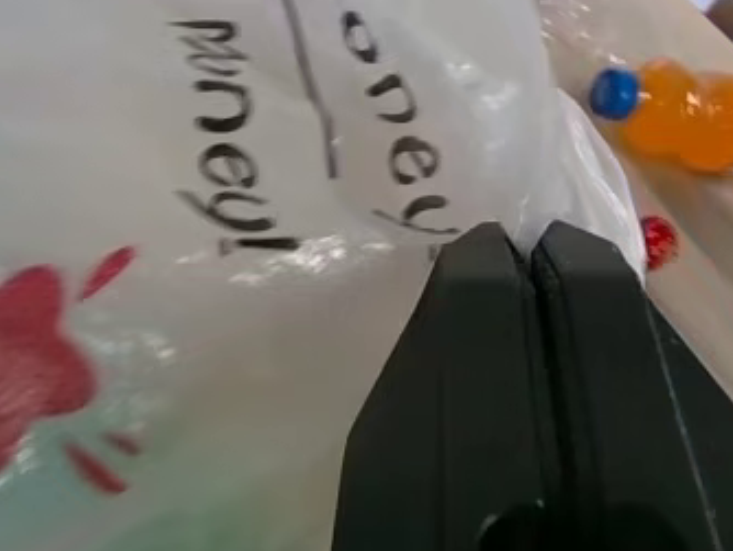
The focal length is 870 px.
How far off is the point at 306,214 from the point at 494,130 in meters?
0.028

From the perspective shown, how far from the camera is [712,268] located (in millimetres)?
422

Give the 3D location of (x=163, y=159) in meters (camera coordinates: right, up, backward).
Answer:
(-0.026, 0.015, -0.114)

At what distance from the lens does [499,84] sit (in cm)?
11.9

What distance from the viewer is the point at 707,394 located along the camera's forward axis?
0.226 ft

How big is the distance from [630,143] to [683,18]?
0.250 m

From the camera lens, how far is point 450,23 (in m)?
0.124

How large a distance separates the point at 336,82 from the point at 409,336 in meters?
0.054

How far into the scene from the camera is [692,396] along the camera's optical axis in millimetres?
68

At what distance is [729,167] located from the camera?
17.79 inches

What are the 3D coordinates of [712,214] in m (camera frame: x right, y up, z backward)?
(0.189, 0.034, -0.457)

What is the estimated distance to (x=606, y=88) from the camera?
43.5 centimetres

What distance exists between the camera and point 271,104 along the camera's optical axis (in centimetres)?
12.0

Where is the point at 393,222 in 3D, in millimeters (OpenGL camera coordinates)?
(4, 7, -114)

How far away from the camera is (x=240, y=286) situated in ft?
0.358
